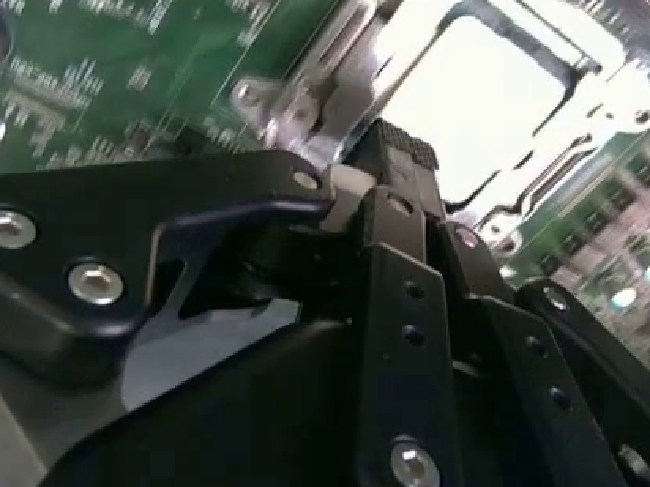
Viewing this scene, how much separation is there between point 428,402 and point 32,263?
49mm

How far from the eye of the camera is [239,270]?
11.0 centimetres

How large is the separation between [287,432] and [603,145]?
0.144 m

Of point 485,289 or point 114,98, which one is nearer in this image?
point 485,289

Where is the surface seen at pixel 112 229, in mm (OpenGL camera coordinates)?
(-28, 2, -83)

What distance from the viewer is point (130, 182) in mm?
92

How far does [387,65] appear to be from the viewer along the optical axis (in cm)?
15.3

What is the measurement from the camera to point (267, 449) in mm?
70

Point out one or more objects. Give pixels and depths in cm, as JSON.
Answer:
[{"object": "cpu", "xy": [488, 90], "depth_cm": 15.7}]

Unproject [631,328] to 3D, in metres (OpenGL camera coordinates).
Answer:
(0.113, -0.031, -0.229)

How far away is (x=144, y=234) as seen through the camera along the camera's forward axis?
8.5 centimetres

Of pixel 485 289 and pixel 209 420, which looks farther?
pixel 485 289

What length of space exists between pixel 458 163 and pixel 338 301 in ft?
0.263

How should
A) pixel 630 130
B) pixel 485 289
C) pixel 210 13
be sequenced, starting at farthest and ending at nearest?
pixel 630 130 → pixel 210 13 → pixel 485 289

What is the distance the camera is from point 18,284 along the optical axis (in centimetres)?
6.9

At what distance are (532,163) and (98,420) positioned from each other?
0.455 ft

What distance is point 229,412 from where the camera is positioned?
0.072 m

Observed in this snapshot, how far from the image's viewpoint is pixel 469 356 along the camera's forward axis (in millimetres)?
101
